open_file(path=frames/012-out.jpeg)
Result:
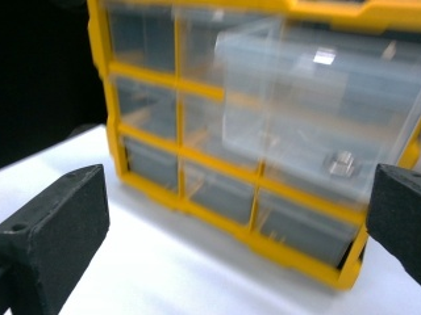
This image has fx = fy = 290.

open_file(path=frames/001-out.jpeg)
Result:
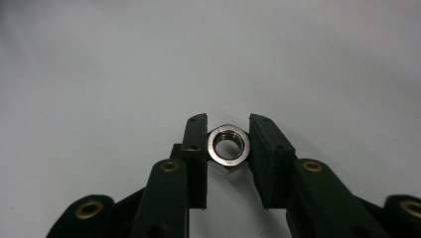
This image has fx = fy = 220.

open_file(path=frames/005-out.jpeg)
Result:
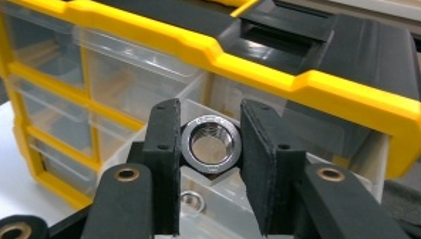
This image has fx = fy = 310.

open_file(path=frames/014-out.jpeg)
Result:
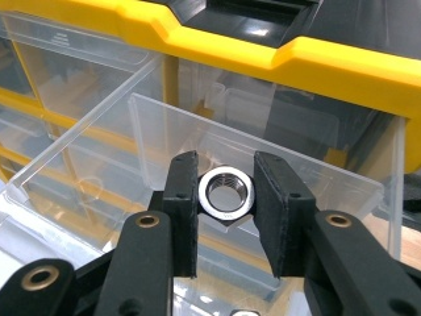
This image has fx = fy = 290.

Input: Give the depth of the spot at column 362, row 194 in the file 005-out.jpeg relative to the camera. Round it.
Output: 0.07 m
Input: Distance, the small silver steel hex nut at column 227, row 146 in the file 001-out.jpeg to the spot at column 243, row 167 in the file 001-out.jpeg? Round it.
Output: 0.02 m
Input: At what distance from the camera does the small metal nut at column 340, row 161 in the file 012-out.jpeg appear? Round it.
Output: 0.18 m
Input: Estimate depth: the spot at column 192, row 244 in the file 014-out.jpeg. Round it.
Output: 0.08 m
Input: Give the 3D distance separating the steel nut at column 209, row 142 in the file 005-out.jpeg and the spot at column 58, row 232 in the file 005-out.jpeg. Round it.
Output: 0.06 m
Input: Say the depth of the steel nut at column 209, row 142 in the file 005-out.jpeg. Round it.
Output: 0.11 m
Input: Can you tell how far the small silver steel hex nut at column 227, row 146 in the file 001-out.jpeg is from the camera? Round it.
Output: 0.11 m
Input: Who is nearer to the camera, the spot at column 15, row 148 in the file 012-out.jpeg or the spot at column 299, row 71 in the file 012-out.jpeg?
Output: the spot at column 299, row 71 in the file 012-out.jpeg
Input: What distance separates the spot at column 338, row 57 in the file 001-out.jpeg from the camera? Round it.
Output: 0.14 m
